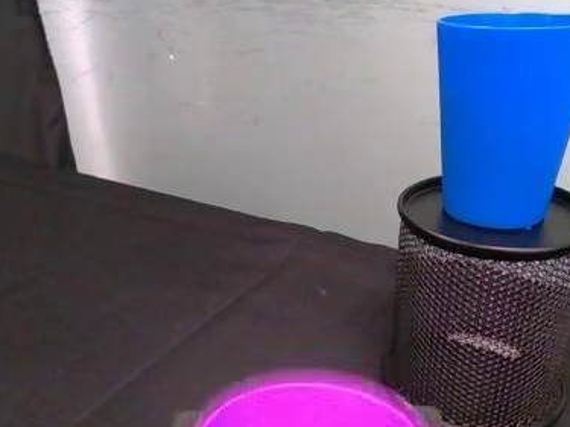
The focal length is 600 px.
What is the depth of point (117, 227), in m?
0.49
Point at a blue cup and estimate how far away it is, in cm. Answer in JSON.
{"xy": [516, 69], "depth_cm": 21.7}
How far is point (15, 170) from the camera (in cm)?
63.4
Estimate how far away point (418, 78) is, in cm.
68.9
